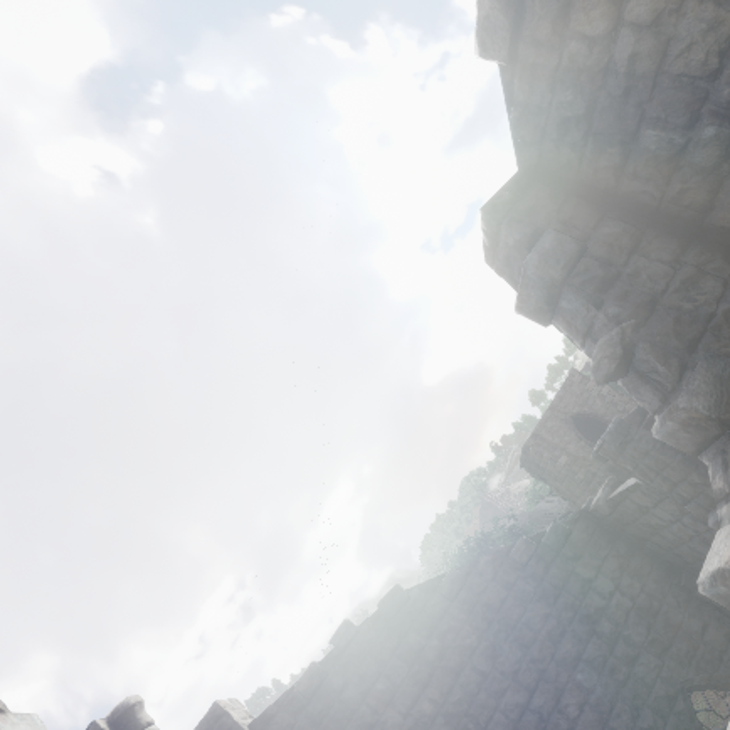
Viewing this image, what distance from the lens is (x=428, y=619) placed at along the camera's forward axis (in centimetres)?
1251

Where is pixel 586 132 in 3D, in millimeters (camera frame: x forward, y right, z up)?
(5717, 2382, 2496)

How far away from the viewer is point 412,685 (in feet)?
39.0

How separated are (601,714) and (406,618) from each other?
175 inches

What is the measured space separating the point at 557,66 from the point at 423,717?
1228cm

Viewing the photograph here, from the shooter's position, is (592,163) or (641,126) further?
(592,163)

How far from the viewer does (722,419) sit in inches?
184

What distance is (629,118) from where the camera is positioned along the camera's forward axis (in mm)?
5320

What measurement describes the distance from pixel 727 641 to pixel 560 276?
35.4 feet

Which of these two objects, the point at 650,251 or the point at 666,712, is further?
the point at 666,712

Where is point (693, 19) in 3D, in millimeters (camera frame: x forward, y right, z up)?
(4393, 2728, 2858)

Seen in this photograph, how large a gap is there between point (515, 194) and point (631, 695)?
10.9 m

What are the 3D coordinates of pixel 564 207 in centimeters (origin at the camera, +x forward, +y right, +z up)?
(626, 235, 184)

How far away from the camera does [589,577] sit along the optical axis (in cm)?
1252

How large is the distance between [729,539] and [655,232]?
3258 mm

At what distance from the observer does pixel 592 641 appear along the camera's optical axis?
38.8 ft

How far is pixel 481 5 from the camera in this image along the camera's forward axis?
5.35m

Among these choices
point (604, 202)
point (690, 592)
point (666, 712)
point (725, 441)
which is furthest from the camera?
point (690, 592)

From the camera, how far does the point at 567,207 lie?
246 inches

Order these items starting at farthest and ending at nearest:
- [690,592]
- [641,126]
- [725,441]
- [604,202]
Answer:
1. [690,592]
2. [604,202]
3. [641,126]
4. [725,441]

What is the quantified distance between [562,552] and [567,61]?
1107cm

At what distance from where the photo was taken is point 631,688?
11274mm

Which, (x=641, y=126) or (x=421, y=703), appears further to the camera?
(x=421, y=703)
